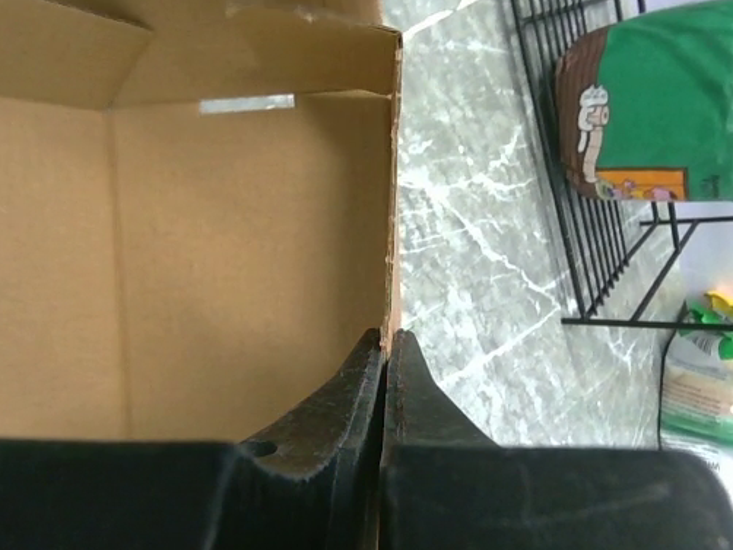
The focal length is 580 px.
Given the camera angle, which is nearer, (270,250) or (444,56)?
(270,250)

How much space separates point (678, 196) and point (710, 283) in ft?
1.188

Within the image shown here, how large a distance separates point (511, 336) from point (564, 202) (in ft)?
0.391

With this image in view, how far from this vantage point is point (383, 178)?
165 mm

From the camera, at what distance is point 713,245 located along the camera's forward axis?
2.024 feet

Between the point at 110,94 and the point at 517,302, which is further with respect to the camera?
the point at 517,302

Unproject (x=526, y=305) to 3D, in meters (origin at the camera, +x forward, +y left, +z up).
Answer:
(0.379, -0.107, -0.020)

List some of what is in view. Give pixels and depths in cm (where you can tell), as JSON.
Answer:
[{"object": "paper box", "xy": [222, 261], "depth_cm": 18.7}, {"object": "wire rack", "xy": [616, 261]}]

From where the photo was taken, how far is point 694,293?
26.09 inches

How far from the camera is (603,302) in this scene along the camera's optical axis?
18.70 inches

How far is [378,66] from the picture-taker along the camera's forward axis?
0.157 meters

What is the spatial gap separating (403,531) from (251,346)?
0.521ft

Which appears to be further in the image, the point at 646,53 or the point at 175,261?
the point at 646,53

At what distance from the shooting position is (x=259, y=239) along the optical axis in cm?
18.4

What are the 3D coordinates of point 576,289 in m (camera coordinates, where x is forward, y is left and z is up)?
(0.404, -0.151, -0.010)

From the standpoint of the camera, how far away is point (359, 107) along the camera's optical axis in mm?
169

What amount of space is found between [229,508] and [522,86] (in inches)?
15.07

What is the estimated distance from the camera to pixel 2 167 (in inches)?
6.45
